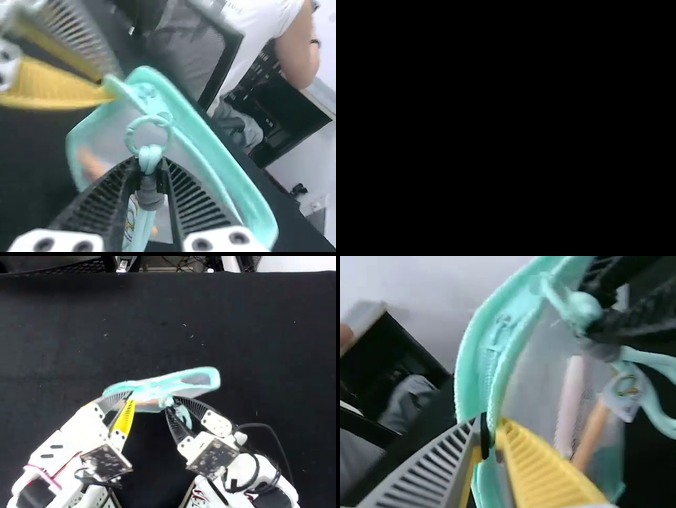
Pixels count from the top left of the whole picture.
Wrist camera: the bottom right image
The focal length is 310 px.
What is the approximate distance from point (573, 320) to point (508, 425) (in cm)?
5.4

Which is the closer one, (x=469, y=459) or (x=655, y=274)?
(x=469, y=459)

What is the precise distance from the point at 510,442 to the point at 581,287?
0.248ft

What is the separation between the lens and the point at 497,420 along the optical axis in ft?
0.408

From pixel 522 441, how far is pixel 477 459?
1.9 centimetres

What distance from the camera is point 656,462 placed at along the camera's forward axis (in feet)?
0.873

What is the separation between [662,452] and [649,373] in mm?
87

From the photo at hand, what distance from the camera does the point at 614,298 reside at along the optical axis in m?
0.137

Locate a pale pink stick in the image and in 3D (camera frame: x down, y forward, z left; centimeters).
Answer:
(568, 401), at (1.0, 16.1, -3.2)

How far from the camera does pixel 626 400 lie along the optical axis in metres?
0.161

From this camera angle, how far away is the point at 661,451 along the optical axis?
269 millimetres

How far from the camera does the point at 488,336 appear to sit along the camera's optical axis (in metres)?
0.141

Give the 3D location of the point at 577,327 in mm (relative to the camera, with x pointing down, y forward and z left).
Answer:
(-24, 136, -31)

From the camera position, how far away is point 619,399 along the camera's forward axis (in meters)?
0.161

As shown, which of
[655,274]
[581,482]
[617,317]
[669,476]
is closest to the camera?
[581,482]

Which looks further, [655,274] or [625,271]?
[655,274]

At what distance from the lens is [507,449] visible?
0.108 m

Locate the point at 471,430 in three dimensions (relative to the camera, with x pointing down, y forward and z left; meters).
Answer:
(0.018, 0.114, 0.014)
